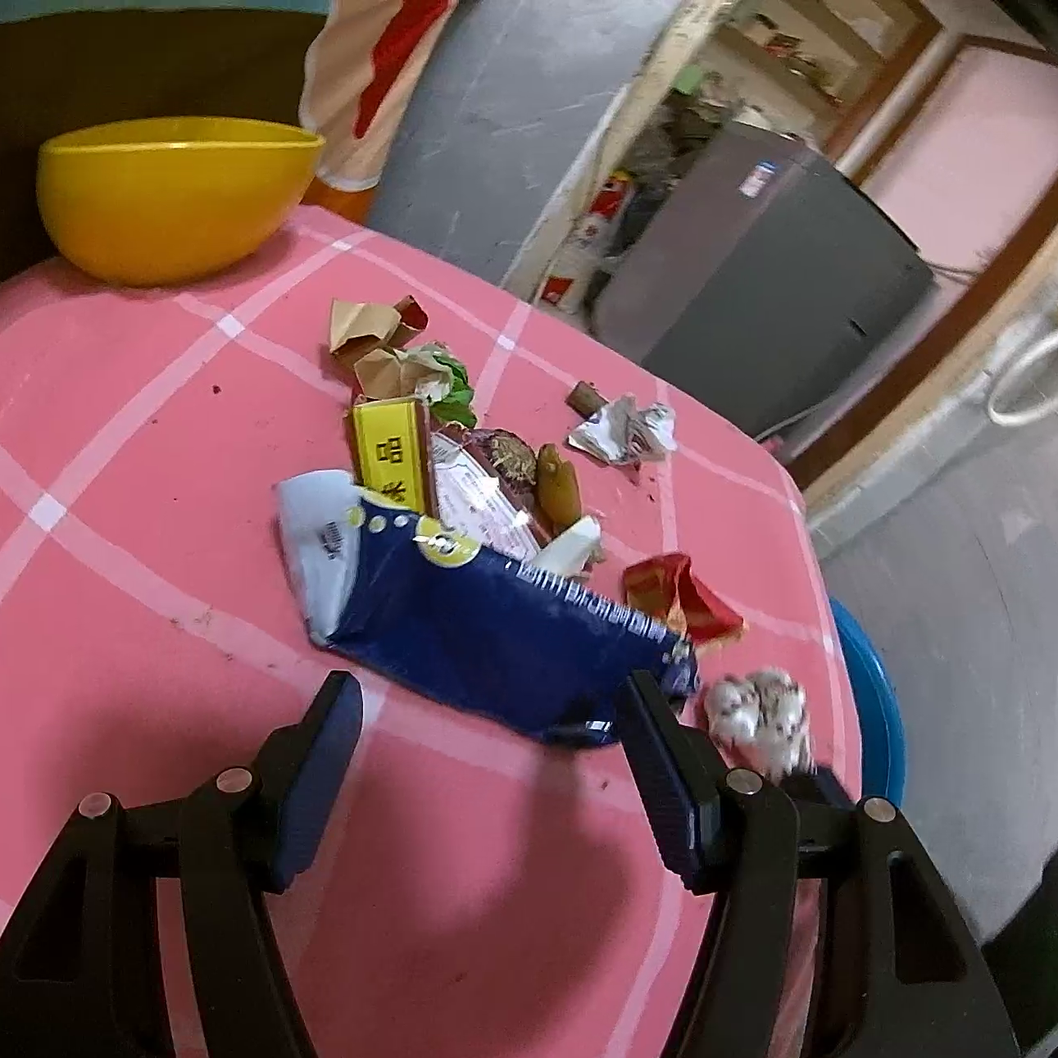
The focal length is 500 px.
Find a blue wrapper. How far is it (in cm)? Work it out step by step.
Position in the image: (488, 634)
Edge pixels: (433, 698), (502, 554)
Size in pixels = √((502 − 433)² + (698 − 554)²) = 160 px
Actual size ≈ 4.2 cm
Distance from the camera = focal length × actual size / size in pixels = 500 × 4.2 / 160 = 13.1 cm
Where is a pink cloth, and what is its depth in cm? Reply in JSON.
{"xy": [61, 608], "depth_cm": 9.2}
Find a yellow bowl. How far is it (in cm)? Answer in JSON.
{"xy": [147, 202], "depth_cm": 11.2}
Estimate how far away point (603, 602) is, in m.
0.128
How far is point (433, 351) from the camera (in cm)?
16.7
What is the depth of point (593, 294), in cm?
143.1
